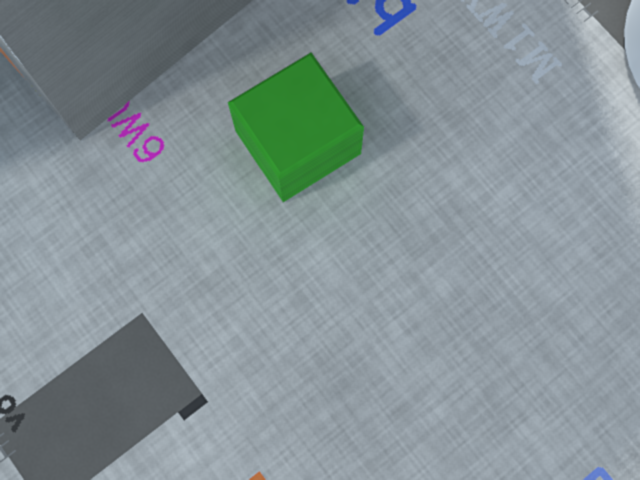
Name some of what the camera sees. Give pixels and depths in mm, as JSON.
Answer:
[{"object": "block", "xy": [297, 126], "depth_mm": 294}]

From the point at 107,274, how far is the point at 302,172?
77 millimetres

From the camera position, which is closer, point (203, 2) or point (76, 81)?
point (76, 81)

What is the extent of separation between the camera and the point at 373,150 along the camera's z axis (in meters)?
0.323

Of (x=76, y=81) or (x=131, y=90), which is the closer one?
(x=76, y=81)

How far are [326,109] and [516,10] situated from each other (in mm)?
92

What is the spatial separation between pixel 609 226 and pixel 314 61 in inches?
4.63

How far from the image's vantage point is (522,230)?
12.42 inches

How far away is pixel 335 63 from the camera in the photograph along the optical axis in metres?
0.331

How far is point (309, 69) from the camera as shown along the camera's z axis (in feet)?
0.980

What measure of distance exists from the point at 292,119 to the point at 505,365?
0.109 meters

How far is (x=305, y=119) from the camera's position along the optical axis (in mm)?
294

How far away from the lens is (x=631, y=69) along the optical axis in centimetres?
32.5

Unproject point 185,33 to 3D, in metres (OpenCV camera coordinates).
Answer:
(-0.048, -0.073, 0.319)

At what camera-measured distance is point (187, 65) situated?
331 mm

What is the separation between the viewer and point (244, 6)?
0.336 m

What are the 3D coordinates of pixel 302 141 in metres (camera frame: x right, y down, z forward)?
(-0.006, -0.032, 0.293)
